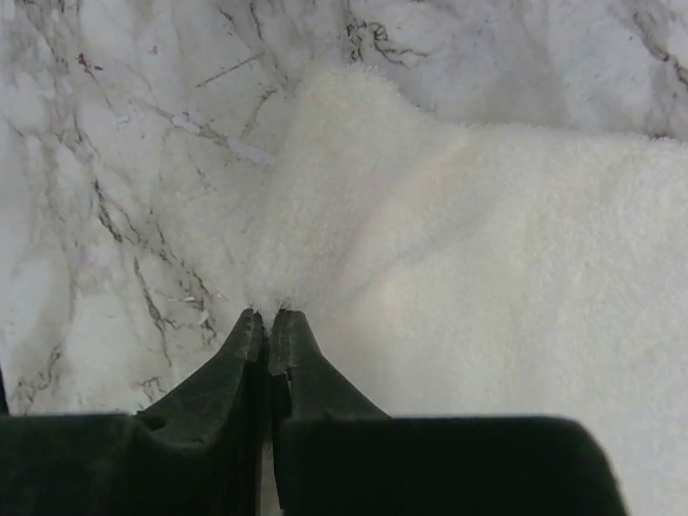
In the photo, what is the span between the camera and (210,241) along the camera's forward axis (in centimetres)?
21.6

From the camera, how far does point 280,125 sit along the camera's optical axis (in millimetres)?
217

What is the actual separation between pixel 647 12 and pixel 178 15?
0.615ft

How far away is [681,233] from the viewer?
0.184m

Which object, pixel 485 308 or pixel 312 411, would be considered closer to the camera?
pixel 312 411

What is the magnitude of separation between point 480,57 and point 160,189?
0.141 meters

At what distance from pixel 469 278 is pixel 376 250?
0.034 metres

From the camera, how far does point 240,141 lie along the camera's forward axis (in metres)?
0.218

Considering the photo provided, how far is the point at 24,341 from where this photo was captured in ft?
0.726

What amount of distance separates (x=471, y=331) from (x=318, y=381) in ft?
0.362

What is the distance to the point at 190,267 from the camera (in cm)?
21.6

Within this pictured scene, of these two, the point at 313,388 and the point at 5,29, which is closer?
the point at 313,388

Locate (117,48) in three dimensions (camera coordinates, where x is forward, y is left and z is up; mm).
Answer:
(227, 102, 94)

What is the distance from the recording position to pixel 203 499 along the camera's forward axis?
2.11 inches

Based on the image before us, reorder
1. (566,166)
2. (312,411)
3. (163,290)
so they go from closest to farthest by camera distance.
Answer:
(312,411) → (566,166) → (163,290)

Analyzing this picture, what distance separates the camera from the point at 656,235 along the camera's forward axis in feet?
0.605

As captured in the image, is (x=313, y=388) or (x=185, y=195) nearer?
(x=313, y=388)

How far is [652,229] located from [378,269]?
0.092 meters

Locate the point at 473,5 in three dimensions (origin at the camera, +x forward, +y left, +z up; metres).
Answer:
(0.212, -0.051, 0.100)

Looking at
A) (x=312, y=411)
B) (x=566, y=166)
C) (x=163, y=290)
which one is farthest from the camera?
(x=163, y=290)

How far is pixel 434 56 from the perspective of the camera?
212mm

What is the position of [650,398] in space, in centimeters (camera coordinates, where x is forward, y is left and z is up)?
(18.4, -10.2, -4.7)
